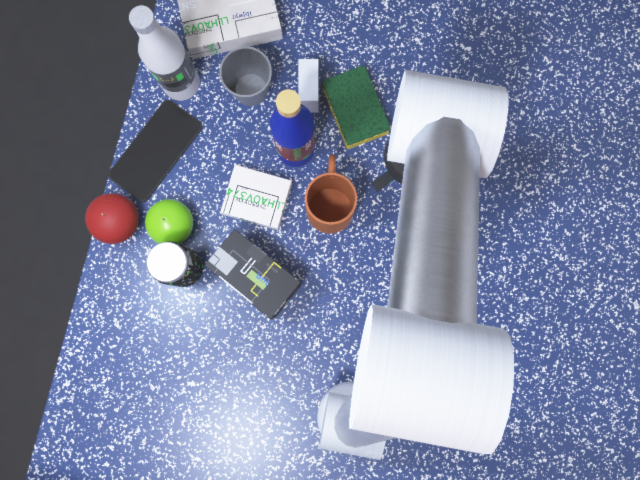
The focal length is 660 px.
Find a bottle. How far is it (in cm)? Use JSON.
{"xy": [164, 55], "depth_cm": 88.2}
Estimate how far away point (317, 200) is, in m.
1.016
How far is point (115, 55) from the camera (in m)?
2.017
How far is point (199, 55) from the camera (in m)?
1.036
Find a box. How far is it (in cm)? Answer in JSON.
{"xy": [256, 197], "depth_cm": 99.4}
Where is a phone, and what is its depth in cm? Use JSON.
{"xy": [155, 150], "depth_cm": 102.1}
